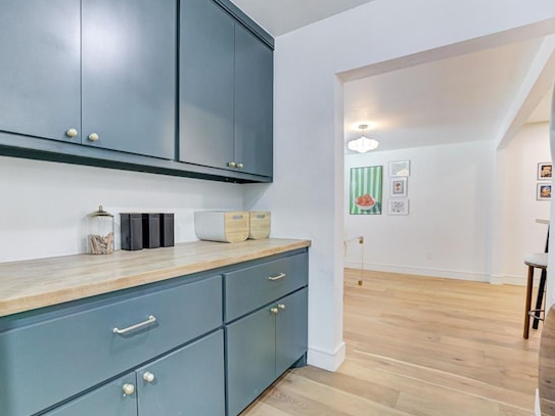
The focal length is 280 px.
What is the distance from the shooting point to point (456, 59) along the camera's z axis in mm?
2179

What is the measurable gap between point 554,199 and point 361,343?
163 cm

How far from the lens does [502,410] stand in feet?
5.31

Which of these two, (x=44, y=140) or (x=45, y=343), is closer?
(x=45, y=343)

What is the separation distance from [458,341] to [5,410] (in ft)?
9.43

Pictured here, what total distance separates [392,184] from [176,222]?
4.36 metres

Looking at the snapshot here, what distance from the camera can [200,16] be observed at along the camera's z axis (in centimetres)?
154

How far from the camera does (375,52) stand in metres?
1.74

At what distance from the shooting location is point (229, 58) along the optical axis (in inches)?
68.5

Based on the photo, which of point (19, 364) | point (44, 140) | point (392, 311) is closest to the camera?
point (19, 364)

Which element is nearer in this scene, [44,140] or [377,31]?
[44,140]

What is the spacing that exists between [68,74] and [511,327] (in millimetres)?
3808

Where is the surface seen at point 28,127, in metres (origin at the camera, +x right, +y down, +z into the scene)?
(-0.85, -0.28, 0.94)

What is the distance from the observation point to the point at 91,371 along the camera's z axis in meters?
0.82

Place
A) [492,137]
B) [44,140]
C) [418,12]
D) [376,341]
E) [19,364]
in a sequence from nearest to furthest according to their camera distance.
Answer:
1. [19,364]
2. [44,140]
3. [418,12]
4. [376,341]
5. [492,137]

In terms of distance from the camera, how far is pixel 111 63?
1.16 metres

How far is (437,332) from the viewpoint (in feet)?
8.60

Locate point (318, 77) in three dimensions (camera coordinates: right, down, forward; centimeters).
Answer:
(28, -91, 196)

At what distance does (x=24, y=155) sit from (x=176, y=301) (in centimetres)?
87

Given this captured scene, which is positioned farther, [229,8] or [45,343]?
[229,8]

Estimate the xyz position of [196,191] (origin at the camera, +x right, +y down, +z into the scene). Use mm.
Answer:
(-575, -117, 1987)

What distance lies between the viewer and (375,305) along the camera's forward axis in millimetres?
3351

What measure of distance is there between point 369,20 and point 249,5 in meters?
0.75
